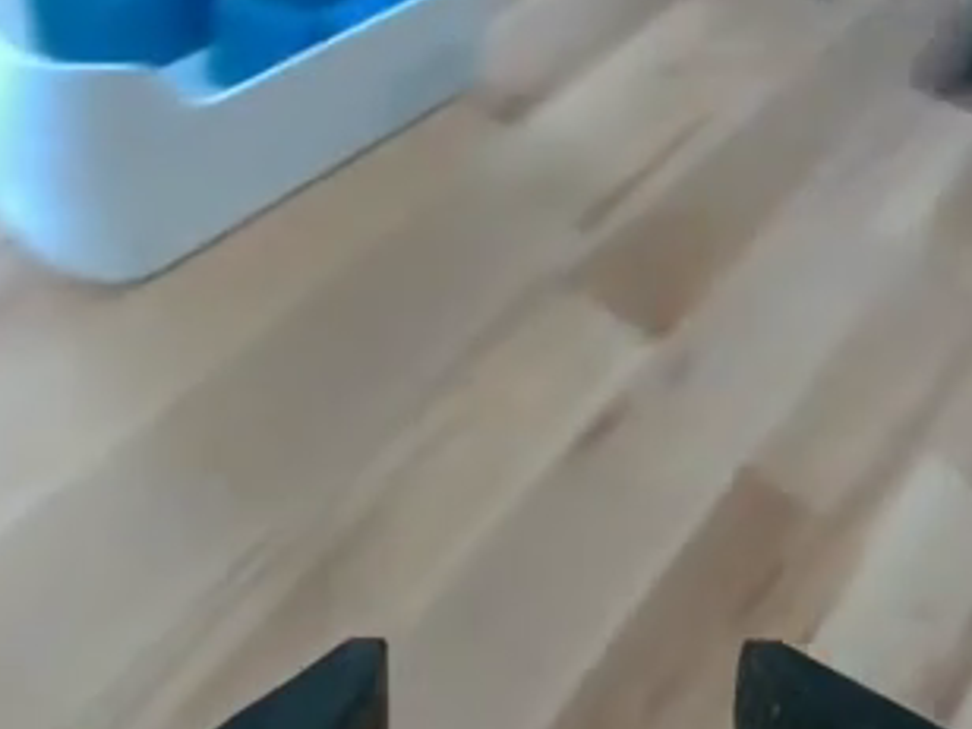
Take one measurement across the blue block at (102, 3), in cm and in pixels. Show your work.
True size ~ 5.8 cm
Edge pixels: (29, 3), (213, 3)
Size in pixels = 213 - 29 = 184 px
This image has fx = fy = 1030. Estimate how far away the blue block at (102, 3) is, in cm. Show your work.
Distance = focal length * true size / size in pixels = 1030 * 5.8 / 184 = 32.5 cm
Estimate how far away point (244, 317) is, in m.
0.302
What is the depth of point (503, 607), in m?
0.272
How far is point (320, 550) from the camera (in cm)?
26.9
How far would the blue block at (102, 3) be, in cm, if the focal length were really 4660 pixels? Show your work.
Distance = focal length * true size / size in pixels = 4660 * 5.8 / 184 = 146.9 cm
